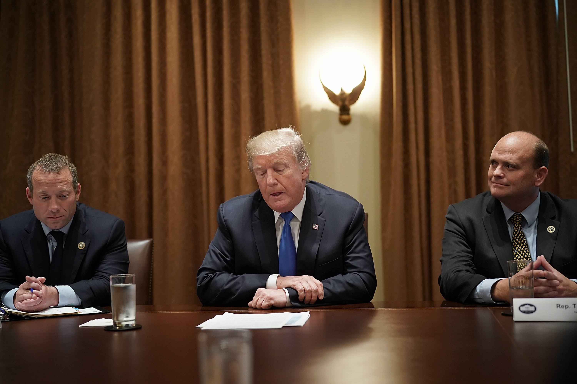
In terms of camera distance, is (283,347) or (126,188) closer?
(283,347)

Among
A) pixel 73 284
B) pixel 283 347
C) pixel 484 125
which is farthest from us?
pixel 484 125

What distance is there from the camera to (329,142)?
12.3 ft

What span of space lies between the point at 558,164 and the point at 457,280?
67.3 inches

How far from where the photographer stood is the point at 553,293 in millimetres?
1877

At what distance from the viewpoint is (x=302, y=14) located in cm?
378

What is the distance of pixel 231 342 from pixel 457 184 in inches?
99.9

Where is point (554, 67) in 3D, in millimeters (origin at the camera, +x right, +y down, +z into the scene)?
(1803, -845, 3414)

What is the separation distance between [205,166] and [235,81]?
2.18ft

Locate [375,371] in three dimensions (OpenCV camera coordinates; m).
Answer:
(0.18, 0.37, 1.04)

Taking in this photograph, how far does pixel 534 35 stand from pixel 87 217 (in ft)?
10.2

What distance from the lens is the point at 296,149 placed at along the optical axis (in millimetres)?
2535

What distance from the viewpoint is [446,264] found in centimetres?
239

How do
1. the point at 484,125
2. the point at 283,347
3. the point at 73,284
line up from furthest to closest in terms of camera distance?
the point at 484,125
the point at 73,284
the point at 283,347

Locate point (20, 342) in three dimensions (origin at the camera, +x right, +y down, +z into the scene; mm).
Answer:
(-775, 435, 1455)

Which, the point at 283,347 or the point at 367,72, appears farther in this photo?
the point at 367,72

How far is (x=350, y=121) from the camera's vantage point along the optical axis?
371 cm

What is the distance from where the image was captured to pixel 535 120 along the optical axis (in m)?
3.42

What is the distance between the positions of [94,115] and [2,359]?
2849 millimetres

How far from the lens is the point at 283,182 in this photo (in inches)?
95.8

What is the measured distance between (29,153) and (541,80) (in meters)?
3.77

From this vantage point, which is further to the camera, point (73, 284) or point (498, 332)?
point (73, 284)

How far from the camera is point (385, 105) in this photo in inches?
140
